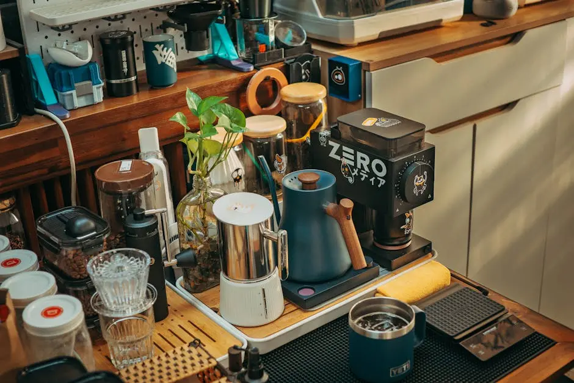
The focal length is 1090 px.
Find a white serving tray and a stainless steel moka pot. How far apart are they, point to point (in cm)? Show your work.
White serving tray: pixel (296, 327), depth ≈ 164.2 cm
Stainless steel moka pot: pixel (250, 259), depth ≈ 160.5 cm
Difference across the image ≈ 12.4 cm
Depth difference = 164.2 - 160.5 = 3.7 cm
Straight-line distance = √(difference across the image² + depth difference²) = √(12.4² + 3.7²) = 12.9 cm
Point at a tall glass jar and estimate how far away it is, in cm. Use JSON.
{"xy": [199, 234], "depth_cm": 170.0}
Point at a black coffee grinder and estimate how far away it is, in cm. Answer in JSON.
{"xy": [380, 179], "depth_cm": 171.8}
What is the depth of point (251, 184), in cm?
191.9
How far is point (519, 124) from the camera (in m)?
2.30
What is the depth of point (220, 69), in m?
1.98
